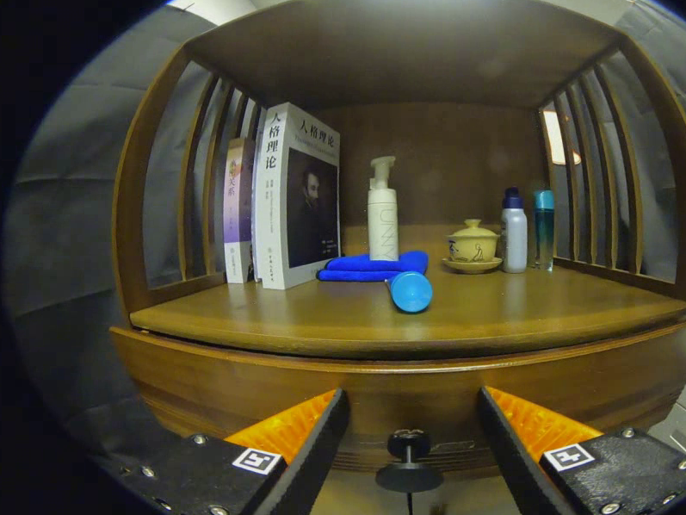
**Estimate the distance between the camera and the blue tube seen at (410, 290). Reply in plain English.**
21.3 cm, roughly.

**Distance of the folded blue cloth seen at (367, 267) relative to the drawer seen at (401, 382)? Reply in plain English.**
Estimated: 23.9 cm.

**Give the range difference of the white pump bottle seen at (383, 209) relative to the small dark knob seen at (409, 445). Reply in plain English.**
Approximately 27.4 cm.

**Is the distance from the camera to the drawer seen at (401, 382) smaller than the distance from the camera to the folded blue cloth seen at (367, 267)?**
Yes

**Is the saucer seen at (472, 268) or the tabletop seen at (504, 314) the nearer one? Reply in plain English.**
The closer one is the tabletop.

**nearer the camera? the spot at pixel (331, 356) or the spot at pixel (544, 263)
Reply in plain English.**
It's the spot at pixel (331, 356).

